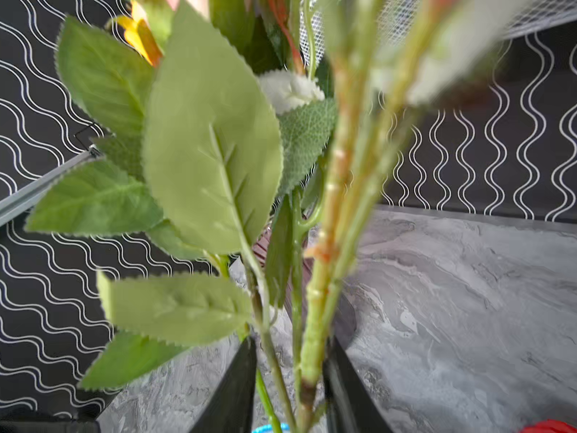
Please report the distance between the lens and the surface at 551,168.

36.4 cm

Determine whether the surface at 27,320 is positioned at a distance of less than 30 cm from the camera. Reply YES or NO.

NO

Is the surface at 130,259 at less than 100 cm from the camera? Reply YES or NO.

YES

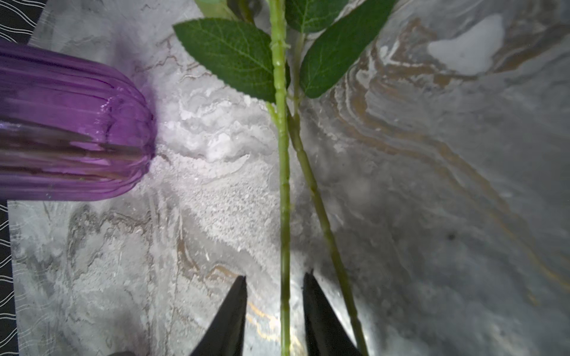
Please report the distance between the lens and the purple vase at 71,123.

13.1 cm

Determine whether the surface at 40,171 is positioned at a distance of less than 21 cm from the camera. Reply YES or NO.

YES

Is the surface at 498,24 at less than 4 cm from the camera? Reply YES or NO.

NO

